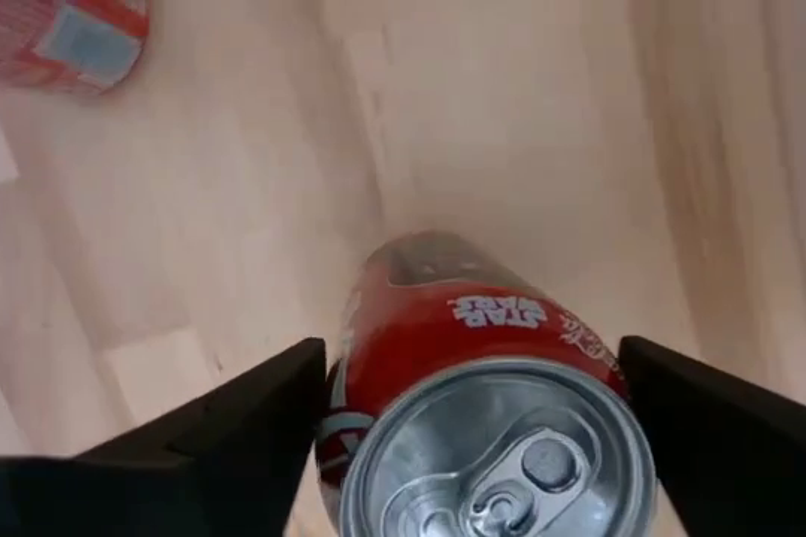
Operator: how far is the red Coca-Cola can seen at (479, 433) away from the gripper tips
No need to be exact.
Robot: I estimate 33 millimetres.
